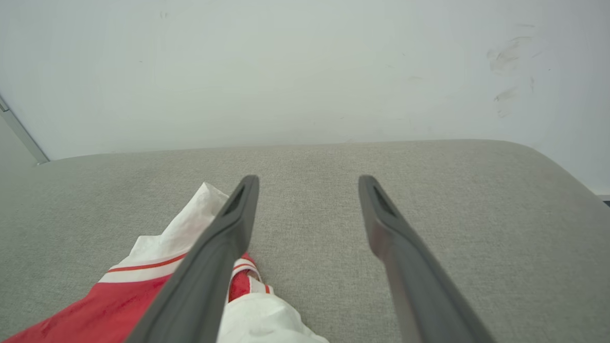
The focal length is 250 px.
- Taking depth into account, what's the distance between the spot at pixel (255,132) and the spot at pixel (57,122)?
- Looks like 64.3 cm.
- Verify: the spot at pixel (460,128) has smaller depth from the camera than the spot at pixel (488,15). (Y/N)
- N
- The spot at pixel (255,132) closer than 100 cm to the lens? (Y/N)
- Y
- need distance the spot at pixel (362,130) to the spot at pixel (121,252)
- Roughly 54.4 cm.
